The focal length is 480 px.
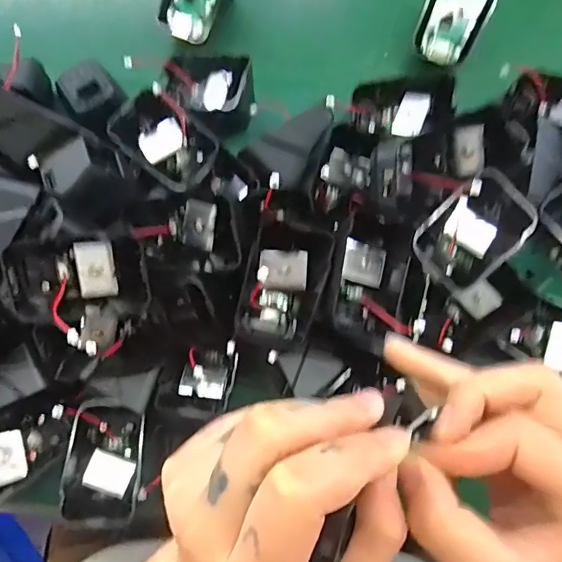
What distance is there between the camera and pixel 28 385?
0.286 metres

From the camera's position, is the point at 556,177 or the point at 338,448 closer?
the point at 338,448

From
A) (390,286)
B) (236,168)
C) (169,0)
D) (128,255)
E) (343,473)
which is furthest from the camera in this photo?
(169,0)

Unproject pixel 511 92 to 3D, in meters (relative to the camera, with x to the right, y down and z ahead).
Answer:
(0.163, -0.134, 0.342)

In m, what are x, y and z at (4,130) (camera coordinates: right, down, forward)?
(-0.165, -0.089, 0.287)

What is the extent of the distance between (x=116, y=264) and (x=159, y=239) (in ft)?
0.121

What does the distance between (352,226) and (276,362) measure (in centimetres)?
9.0

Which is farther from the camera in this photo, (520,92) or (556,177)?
(520,92)

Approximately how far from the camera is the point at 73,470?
295 millimetres

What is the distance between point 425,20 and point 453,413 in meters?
0.300

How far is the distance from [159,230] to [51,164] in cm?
7.8

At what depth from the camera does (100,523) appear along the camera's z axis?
0.275m

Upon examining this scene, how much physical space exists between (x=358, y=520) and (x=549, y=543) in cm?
6.4

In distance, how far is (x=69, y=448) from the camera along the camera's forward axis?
0.957ft

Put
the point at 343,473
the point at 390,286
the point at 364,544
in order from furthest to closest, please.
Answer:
the point at 390,286
the point at 364,544
the point at 343,473

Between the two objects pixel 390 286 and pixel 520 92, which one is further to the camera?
pixel 520 92

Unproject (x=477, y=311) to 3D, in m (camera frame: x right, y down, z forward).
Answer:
(0.126, 0.019, 0.310)

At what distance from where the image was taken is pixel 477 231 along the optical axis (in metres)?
0.289

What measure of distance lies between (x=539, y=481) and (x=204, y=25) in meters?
0.362

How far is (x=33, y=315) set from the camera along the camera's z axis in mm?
258

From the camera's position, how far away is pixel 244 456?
14.9 cm

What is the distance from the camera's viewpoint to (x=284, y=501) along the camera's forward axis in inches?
5.30

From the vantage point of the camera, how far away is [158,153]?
33.1 centimetres
